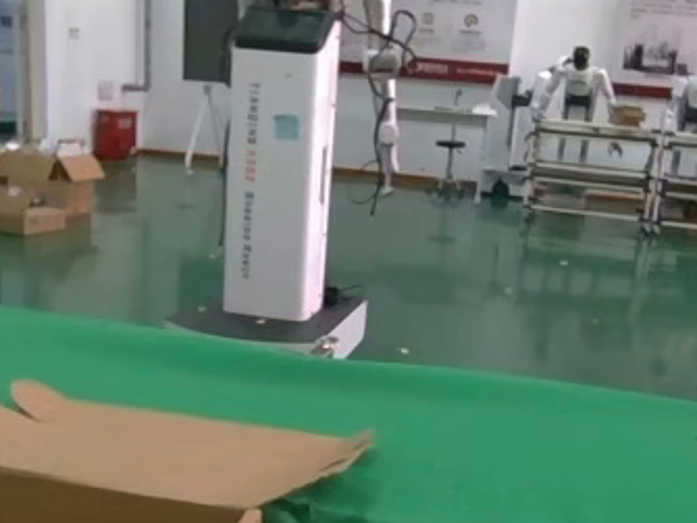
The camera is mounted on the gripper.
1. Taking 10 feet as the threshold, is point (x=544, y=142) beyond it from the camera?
Yes.
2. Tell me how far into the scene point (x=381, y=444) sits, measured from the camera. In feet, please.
2.1
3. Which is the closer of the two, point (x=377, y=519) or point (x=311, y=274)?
point (x=377, y=519)
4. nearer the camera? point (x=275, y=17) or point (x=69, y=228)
point (x=275, y=17)
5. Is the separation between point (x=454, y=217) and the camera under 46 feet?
Yes.
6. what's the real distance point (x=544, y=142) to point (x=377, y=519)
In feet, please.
18.6
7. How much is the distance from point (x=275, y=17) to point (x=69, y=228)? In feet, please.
9.3
